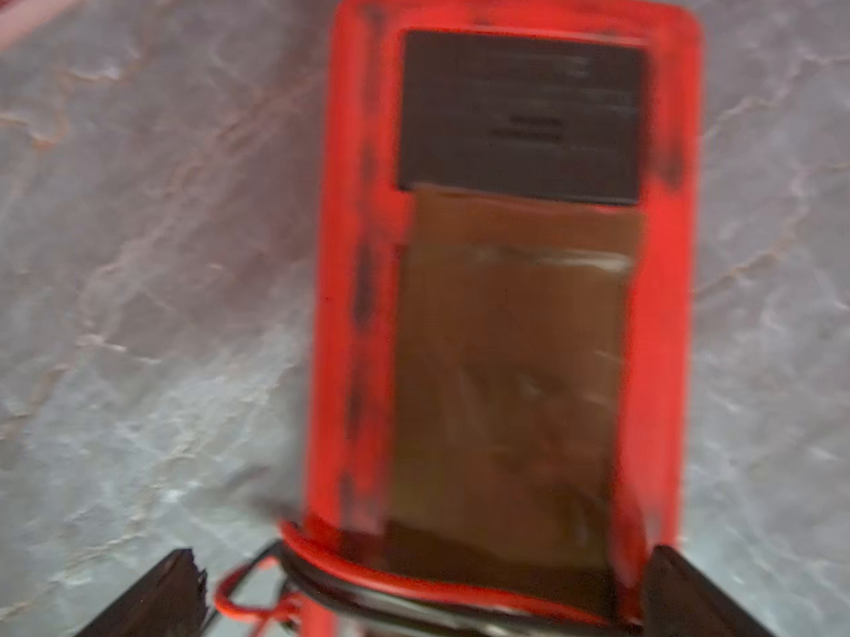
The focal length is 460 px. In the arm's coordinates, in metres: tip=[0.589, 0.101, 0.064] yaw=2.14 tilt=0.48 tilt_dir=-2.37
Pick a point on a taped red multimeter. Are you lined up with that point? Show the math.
Taped red multimeter: pixel (446, 56)
Going straight down, the gripper lands at: (417, 578)
Offset right in the picture: about 0.005 m
Offset up in the picture: about 0.101 m
Picture right, in the arm's axes = (cos(yaw), sin(yaw)) = (cos(2.14), sin(2.14)) = (-0.539, 0.842)
Picture up, in the arm's axes = (-sin(yaw), cos(yaw)) = (-0.842, -0.539)
Move = offset right * picture right + offset up * picture up = 0.005 * (-0.539, 0.842) + 0.101 * (-0.842, -0.539) = (-0.088, -0.050) m
New position = tip + move = (0.589, 0.101) + (-0.088, -0.050) = (0.501, 0.051) m
Distance to move = sqrt((-0.088)^2 + (-0.050)^2) = 0.101 m
Lined up (within 0.02 m)? 0.101 >= 0.02, so no
